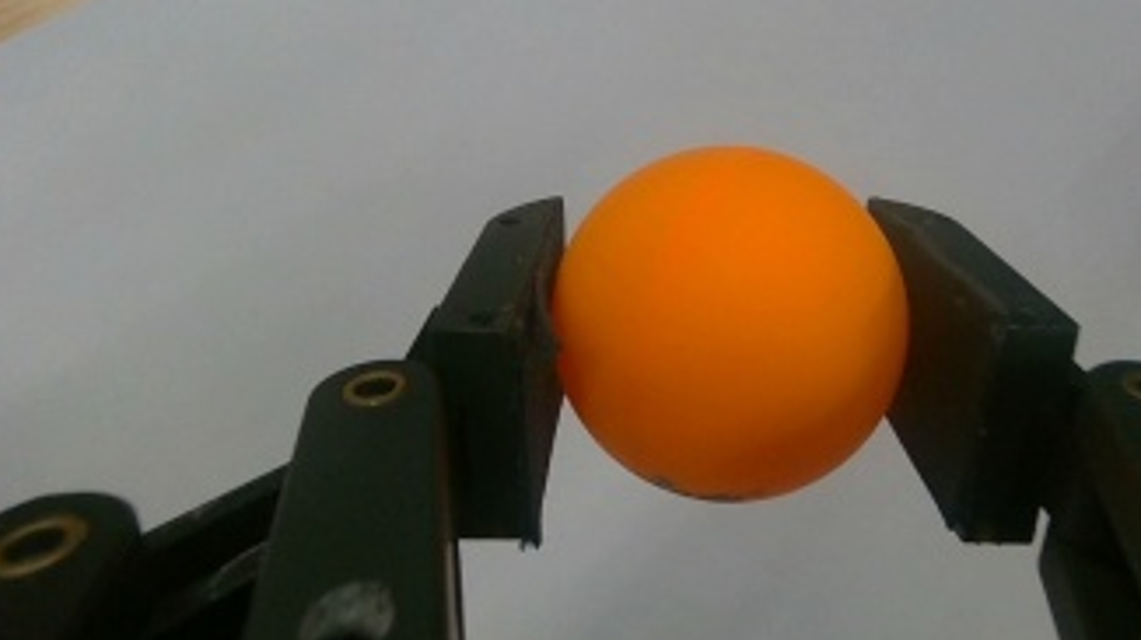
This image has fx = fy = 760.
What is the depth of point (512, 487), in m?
0.08
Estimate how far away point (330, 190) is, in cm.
24.8
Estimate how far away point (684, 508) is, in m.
0.22
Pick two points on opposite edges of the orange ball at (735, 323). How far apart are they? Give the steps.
Real span ≈ 4.1 cm
Edge pixels: (554, 323), (904, 323)
Apparent span = 904 − 554 = 350 px
